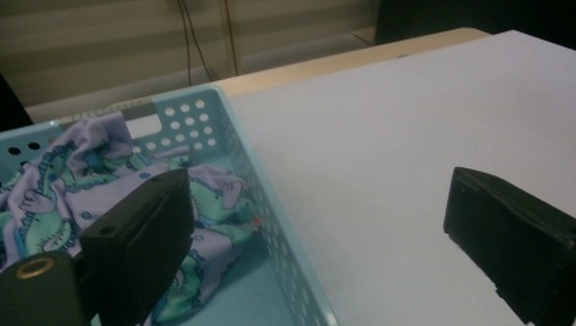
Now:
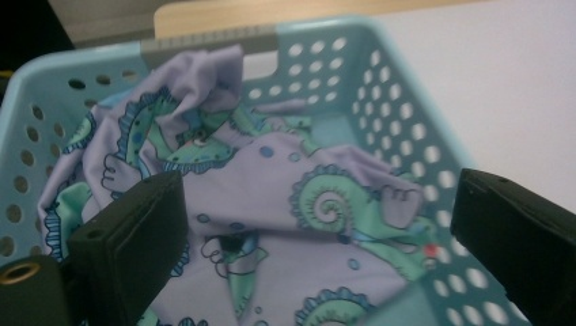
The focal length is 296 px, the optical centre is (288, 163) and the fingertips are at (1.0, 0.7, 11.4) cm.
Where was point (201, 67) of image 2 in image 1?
[92, 124]
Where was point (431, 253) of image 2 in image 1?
[256, 223]
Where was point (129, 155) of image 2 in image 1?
[45, 189]
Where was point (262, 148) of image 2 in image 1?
[143, 174]
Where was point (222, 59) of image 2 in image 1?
[107, 119]
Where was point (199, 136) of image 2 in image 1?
[98, 172]
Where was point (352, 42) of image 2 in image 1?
[209, 102]
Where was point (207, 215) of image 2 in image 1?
[89, 213]
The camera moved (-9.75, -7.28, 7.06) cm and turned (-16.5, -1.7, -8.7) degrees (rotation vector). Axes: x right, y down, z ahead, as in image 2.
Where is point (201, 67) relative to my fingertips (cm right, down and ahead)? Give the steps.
Same point in image 1: (92, 124)
Lens distortion: small
Without the rotation = (92, 124) rotated by (16.5, 1.7, 8.7) degrees = (101, 1)
Parallax in x = 101 - 201 = -100 px
Pixels from centre = 101 - 288 = -187 px
Depth = (focal length * move right - pixels from centre * move ahead) / parallax = (296 * (-9.75) - (-187) * 7.06) / (-100) = (-2886 - (-1320.22)) / (-100) = -1565.78 / (-100) = 15.7 cm
Right of the camera = (x - centre x) * depth / focal length = (201 - 288) * 15.7 / 296 = -4.6 cm
Down from the camera = (y - centre y) * depth / focal length = (67 - 163) * 15.7 / 296 = -5.1 cm
Offset = (right, down, depth) - fingertips = (-4.6, -5.1, 15.7) - (1.0, 0.7, 11.4) = (-5.6, -5.8, 4.3) cm
Is that point where the fingertips would close? no
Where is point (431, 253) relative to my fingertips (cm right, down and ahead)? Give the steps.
Same point in image 1: (256, 223)
Lens distortion: small
Without the rotation = (256, 223) rotated by (16.5, 1.7, 8.7) degrees = (263, 132)
Parallax in x = 263 - 431 = -168 px
Pixels from centre = 263 - 288 = -25 px
Depth = (focal length * move right - pixels from centre * move ahead) / parallax = (296 * (-9.75) - (-25) * 7.06) / (-168) = (-2886 - (-176.5)) / (-168) = -2709.5 / (-168) = 16.1 cm
Right of the camera = (x - centre x) * depth / focal length = (431 - 288) * 16.1 / 296 = 7.8 cm
Down from the camera = (y - centre y) * depth / focal length = (253 - 163) * 16.1 / 296 = 4.9 cm
Offset = (right, down, depth) - fingertips = (7.8, 4.9, 16.1) - (1.0, 0.7, 11.4) = (6.8, 4.2, 4.7) cm
Is that point where the fingertips would close? no
